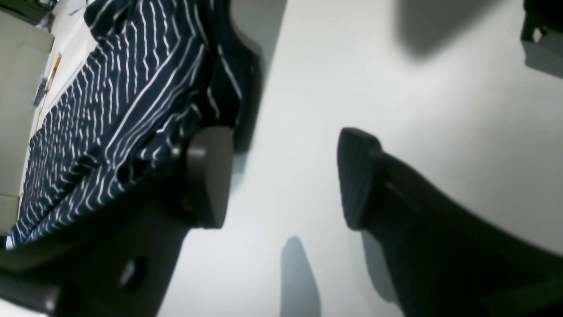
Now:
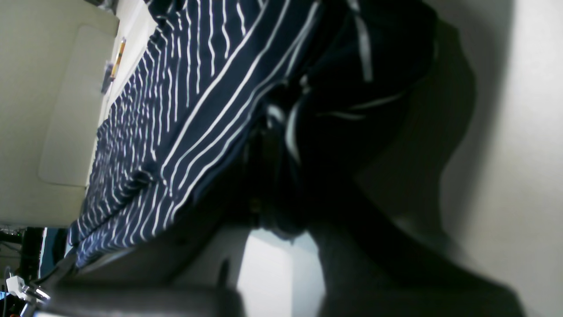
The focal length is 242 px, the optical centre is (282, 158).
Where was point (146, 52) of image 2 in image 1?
[85, 66]
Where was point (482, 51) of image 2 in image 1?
[263, 66]
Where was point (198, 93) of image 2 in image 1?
[135, 95]
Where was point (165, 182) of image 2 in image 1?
[108, 161]
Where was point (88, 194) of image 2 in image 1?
[23, 201]
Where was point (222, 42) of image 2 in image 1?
[153, 60]
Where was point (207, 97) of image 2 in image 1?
[142, 96]
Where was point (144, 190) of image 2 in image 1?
[86, 175]
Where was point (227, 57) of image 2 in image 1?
[156, 70]
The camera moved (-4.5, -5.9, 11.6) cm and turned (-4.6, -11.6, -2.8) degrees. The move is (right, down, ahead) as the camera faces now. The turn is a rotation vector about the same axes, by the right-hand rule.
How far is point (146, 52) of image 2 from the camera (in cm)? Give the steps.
In image 1: (85, 66)
Lens distortion: small
Corrected for the turn = (85, 66) rotated by (4.6, 11.6, 2.8) degrees = (155, 49)
Shift in x = 155 - 146 = 9 px, too small to triangulate
Depth ≈ 43.1 cm
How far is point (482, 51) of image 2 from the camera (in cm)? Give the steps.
In image 1: (263, 66)
Lens distortion: small
Corrected for the turn = (263, 66) rotated by (4.6, 11.6, 2.8) degrees = (318, 43)
Shift in x = 318 - 482 = -164 px
Pixels from centre = 318 - 282 = 36 px
Depth = (focal length × move right - pixels from centre × move ahead) / shift = (242 × (-4.5) - 36 × 11.6) / (-164) = (-1089 - 417.6) / (-164) = -1506.6 / (-164) = 9.2 cm
